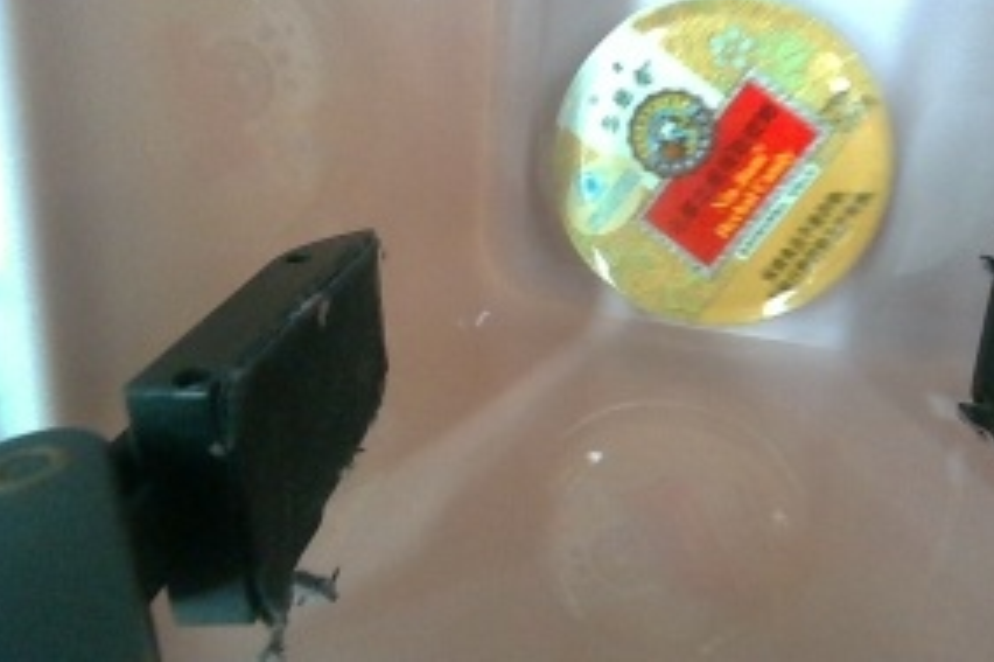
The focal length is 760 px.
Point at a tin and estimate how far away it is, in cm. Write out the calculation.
Pixel: (722, 180)
Opposite edges: (559, 146), (887, 171)
Size in pixels = √((887 − 559)² + (171 − 146)²) = 329 px
True size ≈ 6.7 cm
Distance = focal length × true size ÷ size in pixels = 760 × 6.7 ÷ 329 = 15.5 cm
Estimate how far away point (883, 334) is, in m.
0.188
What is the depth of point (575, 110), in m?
0.159
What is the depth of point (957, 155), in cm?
17.2
